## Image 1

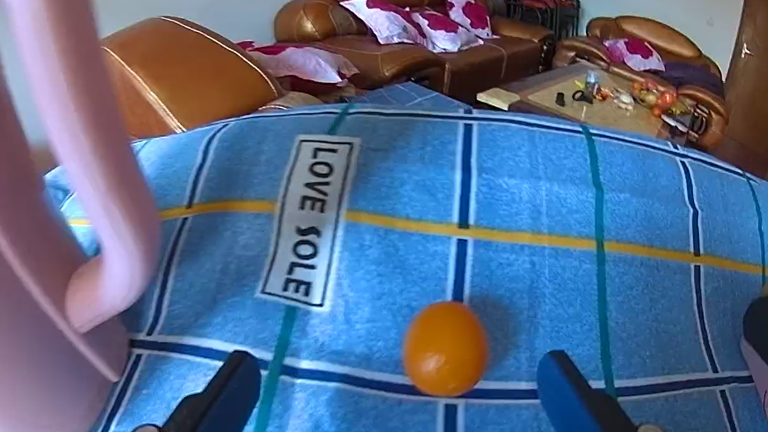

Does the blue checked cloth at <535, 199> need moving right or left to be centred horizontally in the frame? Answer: left
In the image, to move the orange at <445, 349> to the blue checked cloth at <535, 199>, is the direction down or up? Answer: up
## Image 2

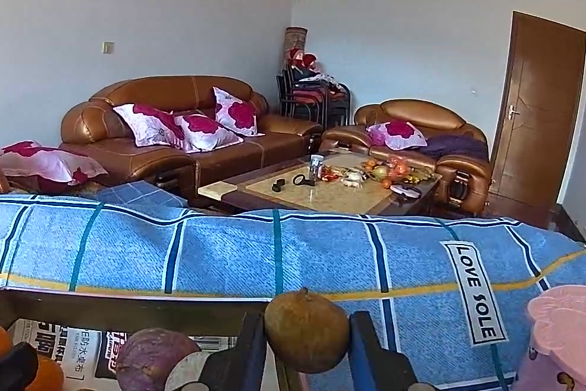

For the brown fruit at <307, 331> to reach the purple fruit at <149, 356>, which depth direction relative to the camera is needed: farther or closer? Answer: farther
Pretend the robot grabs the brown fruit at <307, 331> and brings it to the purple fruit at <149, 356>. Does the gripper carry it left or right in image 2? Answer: left
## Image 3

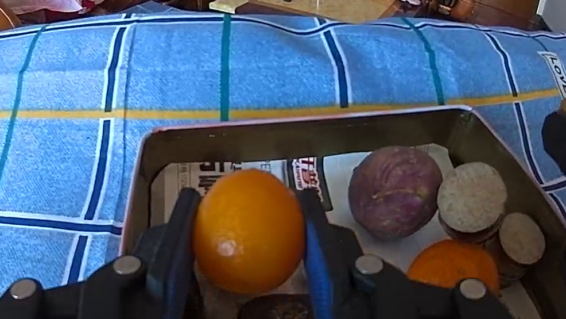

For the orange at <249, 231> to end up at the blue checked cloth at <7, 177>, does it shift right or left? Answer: left
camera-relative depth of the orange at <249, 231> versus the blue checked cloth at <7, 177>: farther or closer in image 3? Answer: closer
